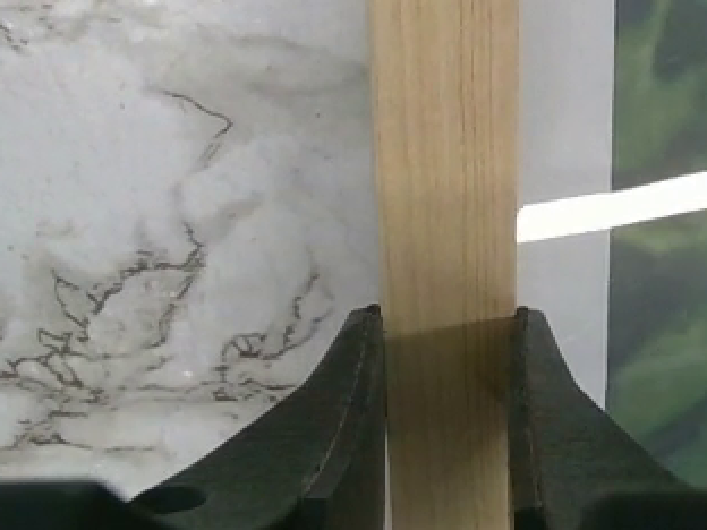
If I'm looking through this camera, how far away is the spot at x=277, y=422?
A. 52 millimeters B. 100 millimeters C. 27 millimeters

B

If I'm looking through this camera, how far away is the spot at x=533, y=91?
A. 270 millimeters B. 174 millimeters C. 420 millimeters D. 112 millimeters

B

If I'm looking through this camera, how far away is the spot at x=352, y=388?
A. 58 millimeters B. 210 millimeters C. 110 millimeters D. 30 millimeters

C

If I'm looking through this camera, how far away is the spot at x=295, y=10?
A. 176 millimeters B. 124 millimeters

A

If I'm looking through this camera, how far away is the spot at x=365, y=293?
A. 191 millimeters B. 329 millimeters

A

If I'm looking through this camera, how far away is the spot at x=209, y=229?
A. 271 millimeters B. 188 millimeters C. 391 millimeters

B

